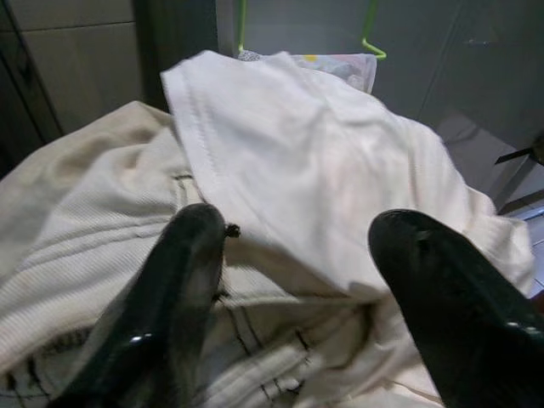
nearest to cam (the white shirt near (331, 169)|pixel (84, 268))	Pixel (84, 268)
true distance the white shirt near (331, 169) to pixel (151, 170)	7.2 centimeters
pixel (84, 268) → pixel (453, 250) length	10.3 centimeters
